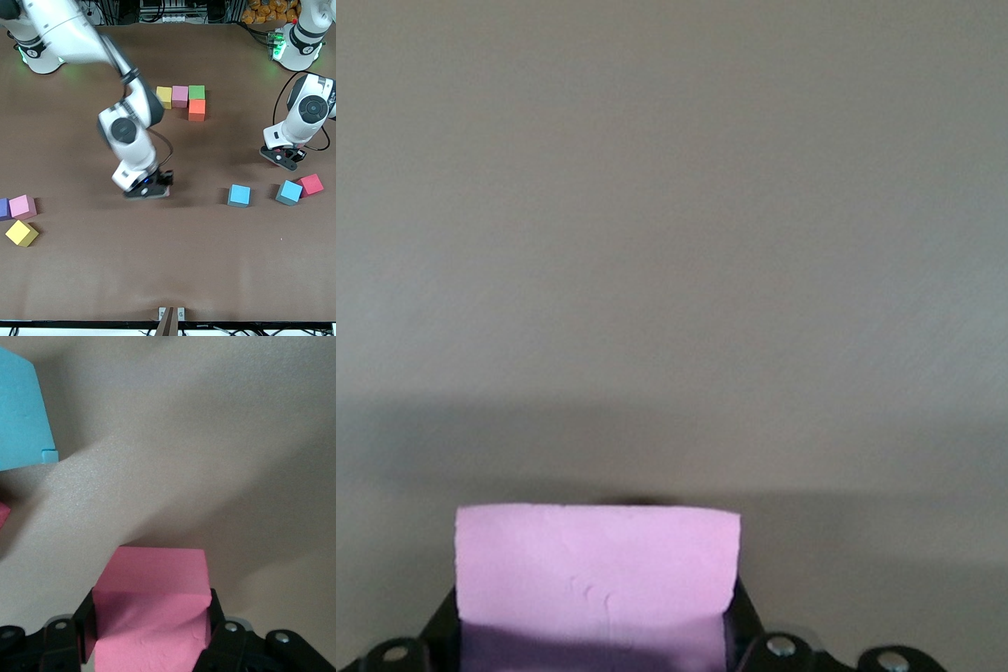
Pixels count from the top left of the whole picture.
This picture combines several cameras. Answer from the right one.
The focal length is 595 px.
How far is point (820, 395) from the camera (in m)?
0.21
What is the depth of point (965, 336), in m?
0.21
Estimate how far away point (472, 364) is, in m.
0.23
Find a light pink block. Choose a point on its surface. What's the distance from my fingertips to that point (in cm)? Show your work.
Where the fingertips would meet: pixel (602, 585), depth: about 16.4 cm
Light pink block: pixel (595, 588), depth: about 12.9 cm
Ahead = object depth - fingertip depth = 12.9 - 16.4 = -3.5 cm
Right of the fingertips: about 0.1 cm
Down from the fingertips: about -1.2 cm
Distance = sqrt(ahead^2 + right^2 + down^2) = sqrt((-3.5)^2 + 0.1^2 + (-1.2)^2) = 3.7 cm
